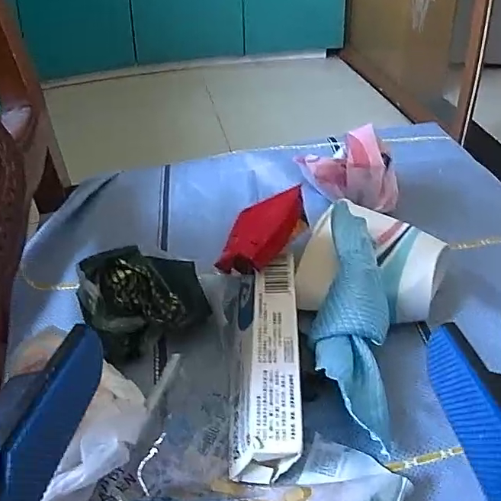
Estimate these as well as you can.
Which side should I shove the dark bag seen at (x=130, y=299) from, left or right, so it slides out of the frame across the more distant side edge?

left

Is the part of the dark bag seen at (x=130, y=299) lost if only the left half of the frame is kept?

no

